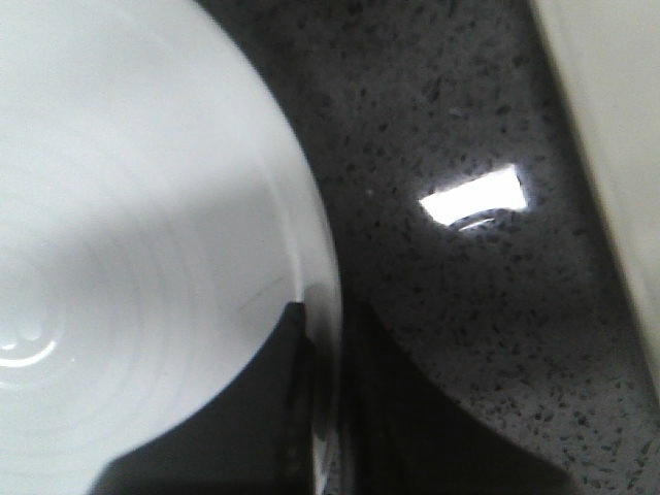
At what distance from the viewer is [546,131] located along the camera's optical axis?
11.2 cm

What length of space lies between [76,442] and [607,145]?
0.495ft

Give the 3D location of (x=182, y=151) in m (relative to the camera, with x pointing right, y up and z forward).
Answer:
(-0.036, 0.018, 0.121)

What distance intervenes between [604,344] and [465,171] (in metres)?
0.05

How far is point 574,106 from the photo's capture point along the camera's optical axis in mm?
110

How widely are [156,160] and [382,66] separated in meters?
0.06

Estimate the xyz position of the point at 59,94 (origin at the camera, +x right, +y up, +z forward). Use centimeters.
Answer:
(-6.4, 3.1, 12.1)

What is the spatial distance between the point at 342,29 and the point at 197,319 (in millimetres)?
78

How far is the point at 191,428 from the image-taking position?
0.224ft

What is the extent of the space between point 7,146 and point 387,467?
0.379 feet

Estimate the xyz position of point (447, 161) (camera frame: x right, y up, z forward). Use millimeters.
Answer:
(26, 14, 115)

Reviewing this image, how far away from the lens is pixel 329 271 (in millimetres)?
124

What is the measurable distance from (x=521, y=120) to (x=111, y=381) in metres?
0.12

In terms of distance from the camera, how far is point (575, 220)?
0.12 meters

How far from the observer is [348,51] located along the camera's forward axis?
0.366 ft

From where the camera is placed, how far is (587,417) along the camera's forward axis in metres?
0.12

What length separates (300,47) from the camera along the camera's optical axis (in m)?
0.11

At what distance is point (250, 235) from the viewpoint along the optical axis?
12.4cm
